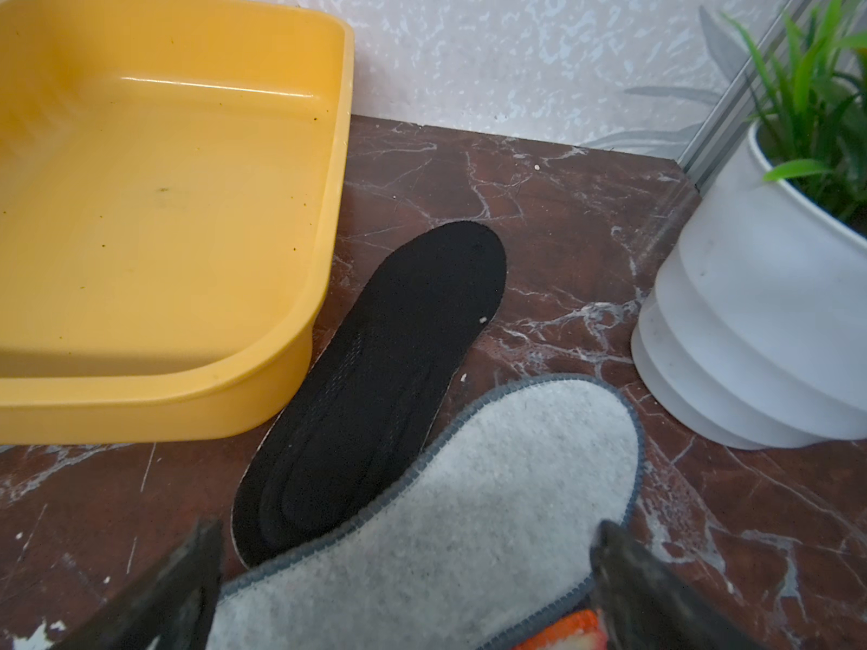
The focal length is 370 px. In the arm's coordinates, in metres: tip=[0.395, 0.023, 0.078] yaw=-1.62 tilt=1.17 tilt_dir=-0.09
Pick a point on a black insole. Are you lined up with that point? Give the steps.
Black insole: pixel (345, 439)
Spot straight below the gripper: (390, 571)
Error right in the image ≈ -0.021 m
Error up in the image ≈ 0.049 m
Image right, in the arm's axes = (cos(yaw), sin(yaw)) = (cos(-1.62), sin(-1.62)) = (-0.049, -0.999)
Image up, in the arm's axes = (-sin(yaw), cos(yaw)) = (0.999, -0.049)
Move = error right · image right + error up · image up = -0.021 · (-0.049, -0.999) + 0.049 · (0.999, -0.049) = (0.050, 0.019) m
New position = tip + move = (0.395, 0.023) + (0.050, 0.019) = (0.445, 0.042) m
Distance to move = √(0.050² + 0.019²) = 0.053 m
Lined up (within 0.02 m)? 0.053 ≥ 0.02, so no
